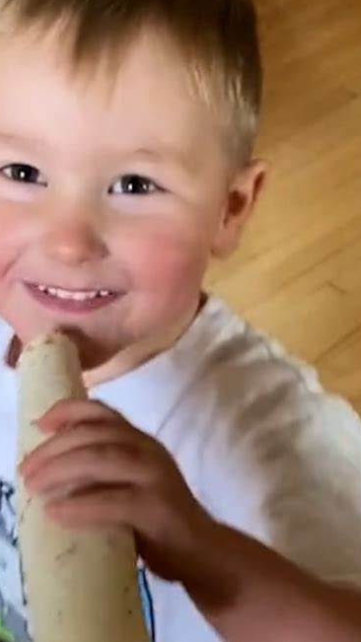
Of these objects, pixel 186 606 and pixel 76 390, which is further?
pixel 186 606

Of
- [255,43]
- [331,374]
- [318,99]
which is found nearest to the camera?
[255,43]

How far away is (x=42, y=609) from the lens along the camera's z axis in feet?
1.76

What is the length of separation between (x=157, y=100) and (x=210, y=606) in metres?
0.24

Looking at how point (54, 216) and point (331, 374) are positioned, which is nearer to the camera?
point (54, 216)

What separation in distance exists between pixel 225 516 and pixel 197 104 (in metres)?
0.21

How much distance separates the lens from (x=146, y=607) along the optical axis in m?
0.80

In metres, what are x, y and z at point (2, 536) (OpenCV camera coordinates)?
(-0.11, 0.13, 0.86)

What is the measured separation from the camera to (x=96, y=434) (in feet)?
1.82

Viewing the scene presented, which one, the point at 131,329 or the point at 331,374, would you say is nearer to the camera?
the point at 131,329

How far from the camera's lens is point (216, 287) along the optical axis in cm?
153

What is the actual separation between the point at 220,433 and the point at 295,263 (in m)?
0.84

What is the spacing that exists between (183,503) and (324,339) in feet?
2.98

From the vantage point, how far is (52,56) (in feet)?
2.22

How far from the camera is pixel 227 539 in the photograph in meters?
0.61

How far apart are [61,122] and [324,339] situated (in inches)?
33.0

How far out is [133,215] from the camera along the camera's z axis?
682 mm

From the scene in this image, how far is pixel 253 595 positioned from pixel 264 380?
0.17 metres

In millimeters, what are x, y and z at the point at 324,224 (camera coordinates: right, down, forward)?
(165, -110, 1633)

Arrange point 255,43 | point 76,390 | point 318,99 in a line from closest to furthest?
1. point 76,390
2. point 255,43
3. point 318,99

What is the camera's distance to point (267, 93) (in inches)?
73.0

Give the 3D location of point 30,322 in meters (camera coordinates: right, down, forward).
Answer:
(-0.08, 0.00, 0.72)

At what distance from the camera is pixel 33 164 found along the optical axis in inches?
26.9
